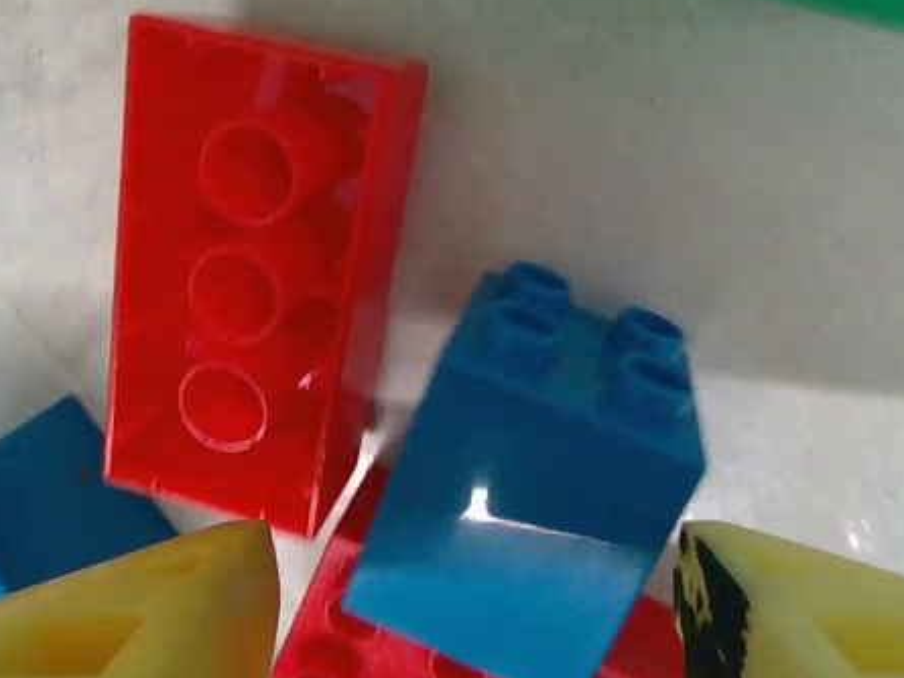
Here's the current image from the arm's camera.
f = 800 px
If this photo were turned upside down, would the tilted blue lego seen at (525, 484) show up to the left or right of the red lego seen at (259, 291)?
Left.
Scanning this photo from top to bottom, which of the red lego seen at (259, 291) or the tilted blue lego seen at (525, 484) do you reach last?
The tilted blue lego.
After img = np.flipud(img), which side of the red lego seen at (259, 291) is the tilted blue lego seen at (525, 484) on, right or left?
Right.
